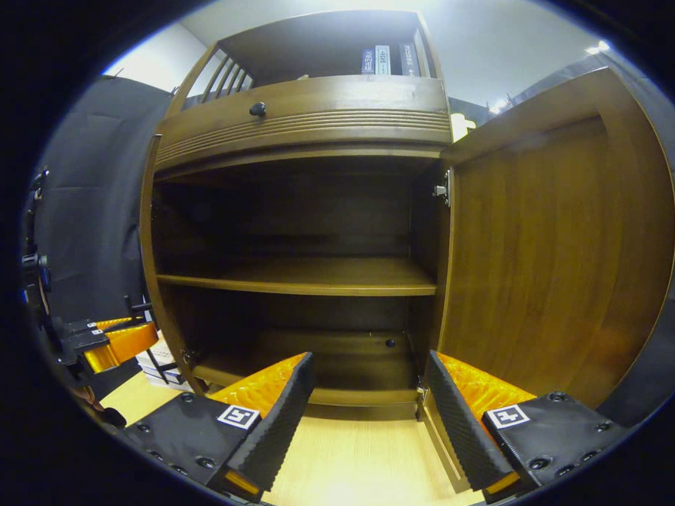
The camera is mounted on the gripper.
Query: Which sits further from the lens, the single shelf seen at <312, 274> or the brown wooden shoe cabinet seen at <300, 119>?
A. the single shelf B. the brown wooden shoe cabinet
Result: A. the single shelf
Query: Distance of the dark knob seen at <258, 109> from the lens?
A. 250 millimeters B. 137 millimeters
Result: A. 250 millimeters
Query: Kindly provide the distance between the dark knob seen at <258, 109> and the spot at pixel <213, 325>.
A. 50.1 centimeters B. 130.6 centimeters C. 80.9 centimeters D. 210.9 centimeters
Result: A. 50.1 centimeters
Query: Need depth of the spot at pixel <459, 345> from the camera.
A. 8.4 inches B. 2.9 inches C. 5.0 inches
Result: A. 8.4 inches
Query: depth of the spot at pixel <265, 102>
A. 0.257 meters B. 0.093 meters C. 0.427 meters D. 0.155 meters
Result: A. 0.257 meters
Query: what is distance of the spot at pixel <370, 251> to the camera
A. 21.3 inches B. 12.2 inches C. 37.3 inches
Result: A. 21.3 inches
